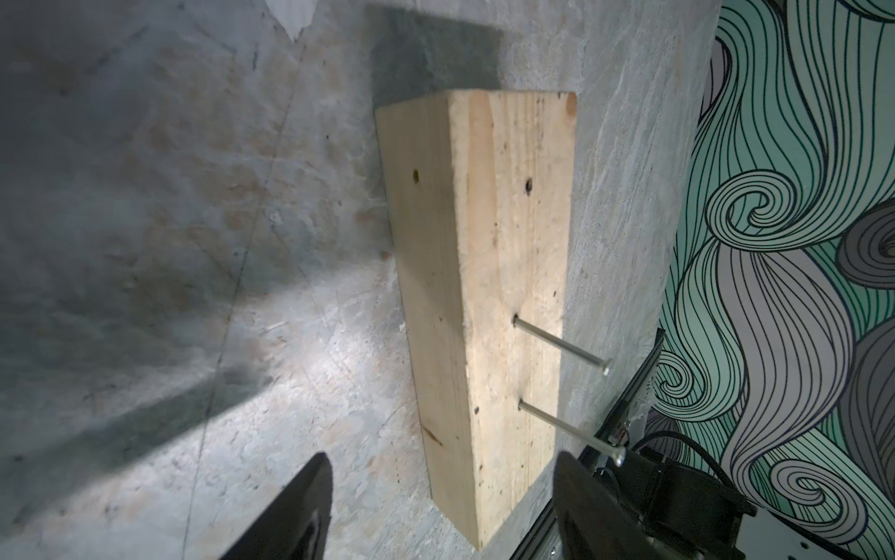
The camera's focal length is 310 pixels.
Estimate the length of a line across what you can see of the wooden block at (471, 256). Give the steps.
Actual size ≈ 19.8 cm
Edges: (465, 536), (476, 90)
Size in pixels = sqrt((476 - 465)^2 + (536 - 90)^2) = 446 px
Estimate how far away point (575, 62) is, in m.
0.20
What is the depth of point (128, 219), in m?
0.08
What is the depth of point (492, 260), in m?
0.12
